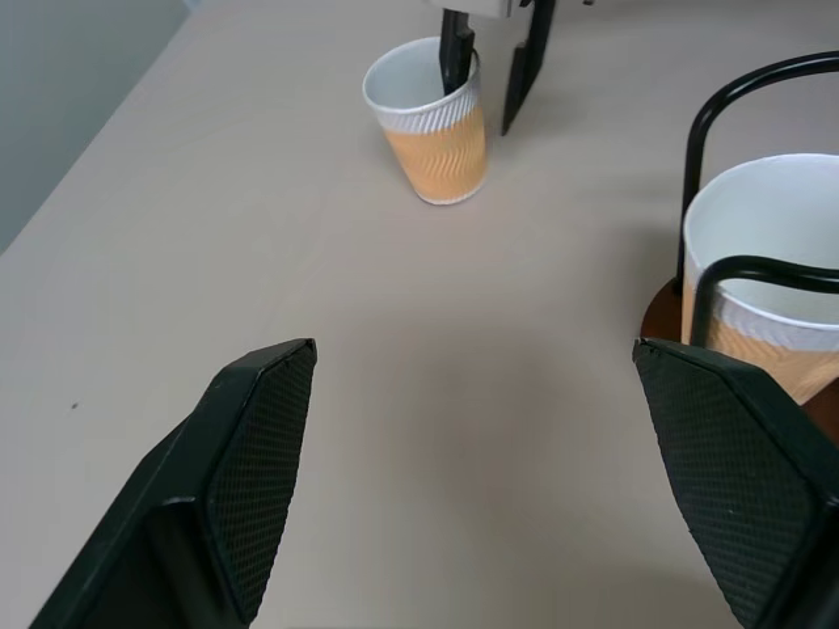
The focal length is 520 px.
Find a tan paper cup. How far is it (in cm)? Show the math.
Location: (433, 127)
Endpoints: (403, 45), (479, 186)
Apparent size = sqrt((479 - 403)**2 + (186 - 45)**2) = 160 px
Actual size ~ 10.1 cm
Depth = focal length * actual size / apparent size = 520 * 10.1 / 160 = 32.8 cm
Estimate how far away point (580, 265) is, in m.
0.301
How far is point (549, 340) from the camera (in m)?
0.284
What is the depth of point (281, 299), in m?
0.369
